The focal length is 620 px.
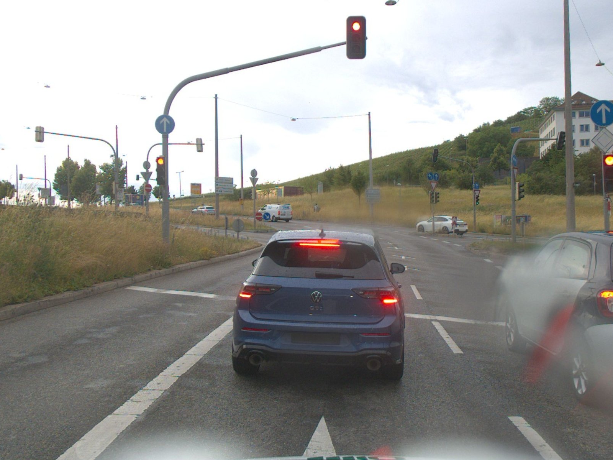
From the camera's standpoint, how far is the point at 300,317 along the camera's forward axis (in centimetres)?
574

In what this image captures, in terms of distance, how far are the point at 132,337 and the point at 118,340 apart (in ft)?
0.73

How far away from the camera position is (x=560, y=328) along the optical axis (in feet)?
20.7

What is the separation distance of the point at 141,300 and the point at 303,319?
6.87 metres

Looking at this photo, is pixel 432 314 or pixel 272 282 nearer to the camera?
pixel 272 282

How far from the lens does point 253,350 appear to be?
5.74 meters

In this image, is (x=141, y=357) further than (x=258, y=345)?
Yes

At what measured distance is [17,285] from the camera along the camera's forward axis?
1037cm

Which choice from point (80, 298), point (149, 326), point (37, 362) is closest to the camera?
point (37, 362)

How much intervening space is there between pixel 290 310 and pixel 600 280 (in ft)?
9.37

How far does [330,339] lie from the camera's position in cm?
569

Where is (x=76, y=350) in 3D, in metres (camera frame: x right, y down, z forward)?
(-2.68, 1.34, 7.29)

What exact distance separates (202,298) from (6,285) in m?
3.59

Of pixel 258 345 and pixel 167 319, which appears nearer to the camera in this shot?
pixel 258 345

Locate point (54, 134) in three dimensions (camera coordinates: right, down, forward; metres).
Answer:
(-16.83, -6.09, 41.87)

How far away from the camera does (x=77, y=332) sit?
27.7 ft

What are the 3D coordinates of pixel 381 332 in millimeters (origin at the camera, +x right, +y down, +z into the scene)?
(694, 904, 5688)

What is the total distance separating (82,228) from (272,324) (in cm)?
1108

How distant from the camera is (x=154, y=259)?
673 inches

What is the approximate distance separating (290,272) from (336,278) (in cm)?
43

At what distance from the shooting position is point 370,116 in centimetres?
6880

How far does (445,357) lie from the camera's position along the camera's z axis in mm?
7293

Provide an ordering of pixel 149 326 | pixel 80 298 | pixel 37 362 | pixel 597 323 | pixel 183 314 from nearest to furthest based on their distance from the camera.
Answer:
pixel 597 323
pixel 37 362
pixel 149 326
pixel 183 314
pixel 80 298
